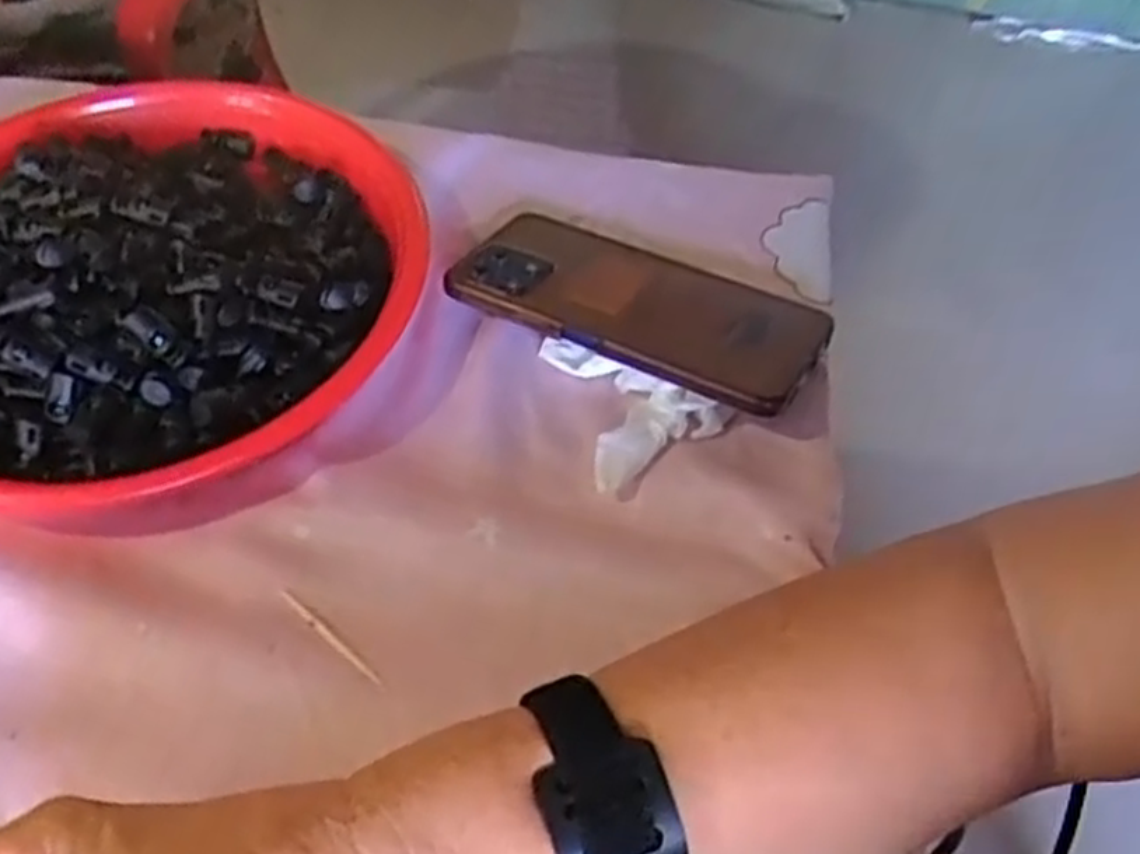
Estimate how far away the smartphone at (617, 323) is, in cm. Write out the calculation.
Edges: (460, 258), (808, 373)
Actual span across the view: about 16.5 cm
Span in pixels = sqrt((808 - 460)^2 + (373 - 258)^2) = 367 px
Focal length: about 1040 px
Depth = focal length * actual span / span in pixels = 1040 * 16.5 / 367 = 46.8 cm
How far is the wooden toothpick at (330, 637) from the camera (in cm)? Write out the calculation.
Edges: (282, 590), (380, 683)
Actual span across the view: about 4.9 cm
Span in pixels = sqrt((380 - 282)^2 + (683 - 590)^2) = 135 px
Depth = focal length * actual span / span in pixels = 1040 * 4.9 / 135 = 37.7 cm
